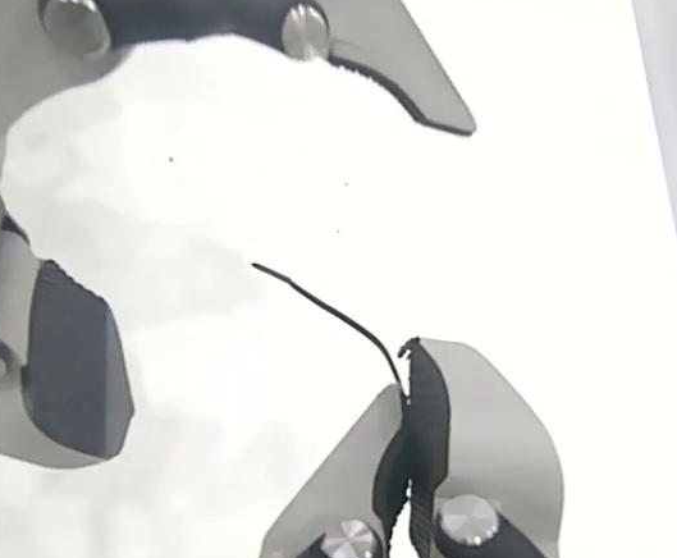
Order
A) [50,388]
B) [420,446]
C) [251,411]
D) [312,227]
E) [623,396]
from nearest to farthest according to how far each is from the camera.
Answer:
[420,446], [50,388], [251,411], [312,227], [623,396]

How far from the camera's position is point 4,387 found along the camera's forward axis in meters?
0.132

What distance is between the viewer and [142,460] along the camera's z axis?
0.894 feet

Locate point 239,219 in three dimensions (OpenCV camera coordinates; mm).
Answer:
(-46, -27, 319)

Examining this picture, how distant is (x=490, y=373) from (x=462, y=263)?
26.9cm

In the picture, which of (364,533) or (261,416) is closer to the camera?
(364,533)

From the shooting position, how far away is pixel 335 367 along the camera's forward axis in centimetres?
32.3

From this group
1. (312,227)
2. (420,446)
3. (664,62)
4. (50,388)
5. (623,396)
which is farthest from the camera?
(664,62)

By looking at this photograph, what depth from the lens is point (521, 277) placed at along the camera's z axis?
0.390m

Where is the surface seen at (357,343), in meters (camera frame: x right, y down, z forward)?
(0.015, 0.038, 0.332)

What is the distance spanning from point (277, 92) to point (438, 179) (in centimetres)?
10.7

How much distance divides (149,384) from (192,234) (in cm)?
7.7

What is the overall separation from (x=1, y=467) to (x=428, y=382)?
0.217 metres

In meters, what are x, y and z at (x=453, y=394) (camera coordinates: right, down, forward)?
(0.022, 0.021, 0.103)

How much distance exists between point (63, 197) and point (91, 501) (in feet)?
0.445

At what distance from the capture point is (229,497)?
284mm

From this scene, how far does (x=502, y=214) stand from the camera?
0.393m

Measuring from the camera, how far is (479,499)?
0.082m

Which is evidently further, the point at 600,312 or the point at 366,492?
the point at 600,312

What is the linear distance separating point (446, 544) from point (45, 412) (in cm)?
10.1

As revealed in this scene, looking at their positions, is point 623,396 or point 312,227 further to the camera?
point 623,396

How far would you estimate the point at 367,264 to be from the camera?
345 mm

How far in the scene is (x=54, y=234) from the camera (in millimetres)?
283
